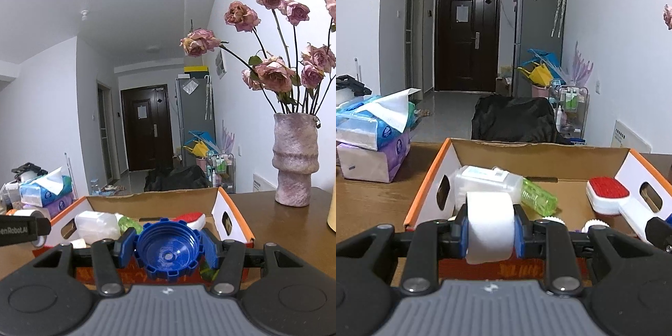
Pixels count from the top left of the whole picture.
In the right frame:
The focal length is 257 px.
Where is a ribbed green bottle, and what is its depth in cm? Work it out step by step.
Position in the image: (536, 196)
Endpoints: (531, 209), (543, 189)
Apparent span = √((543 - 531)² + (209 - 189)²) = 23 px
Real span ≈ 3.3 cm
Depth = focal length · real span / apparent span = 257 · 3.3 / 23 = 36.9 cm
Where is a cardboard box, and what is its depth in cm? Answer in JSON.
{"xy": [439, 174], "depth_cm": 33.3}
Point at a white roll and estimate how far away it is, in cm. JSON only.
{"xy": [489, 227], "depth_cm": 12.5}
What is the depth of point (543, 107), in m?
1.539
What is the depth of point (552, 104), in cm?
212.6
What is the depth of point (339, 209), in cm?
33.2
